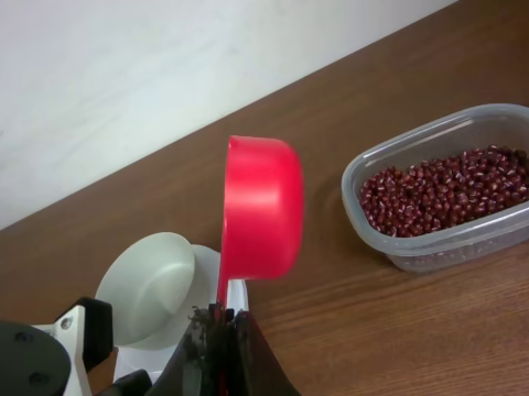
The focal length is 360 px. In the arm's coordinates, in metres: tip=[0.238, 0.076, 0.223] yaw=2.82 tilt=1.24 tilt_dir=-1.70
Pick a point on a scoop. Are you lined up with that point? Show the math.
Scoop: pixel (262, 205)
Going straight down, the gripper lands: below the picture
Error right in the picture ≈ 0.019 m
Error up in the picture ≈ 0.021 m
Picture right, in the arm's axes = (cos(yaw), sin(yaw)) = (cos(2.82), sin(2.82)) = (-0.949, 0.316)
Picture up, in the arm's axes = (-sin(yaw), cos(yaw)) = (-0.316, -0.949)
Move = error right * picture right + error up * picture up = 0.019 * (-0.949, 0.316) + 0.021 * (-0.316, -0.949) = (-0.025, -0.014) m
New position = tip + move = (0.238, 0.076) + (-0.025, -0.014) = (0.213, 0.062) m
Length of the move = sqrt((-0.025)^2 + (-0.014)^2) = 0.029 m
Lined up (within 0.02 m)? 0.029 >= 0.02, so no
